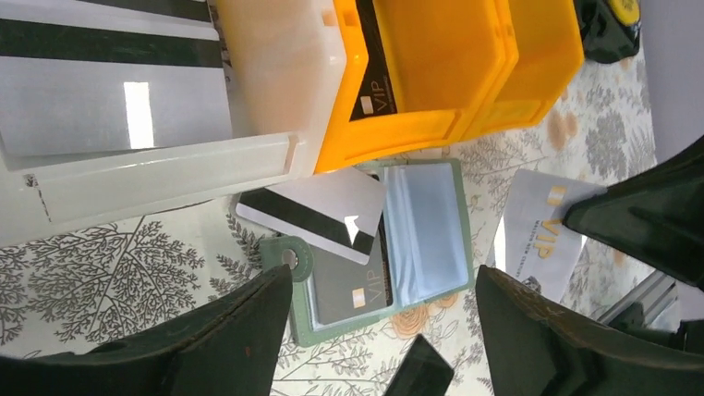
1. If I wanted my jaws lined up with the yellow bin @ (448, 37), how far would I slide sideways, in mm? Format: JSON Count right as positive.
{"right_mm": 38}
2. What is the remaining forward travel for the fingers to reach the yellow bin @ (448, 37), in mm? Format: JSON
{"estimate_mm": 169}
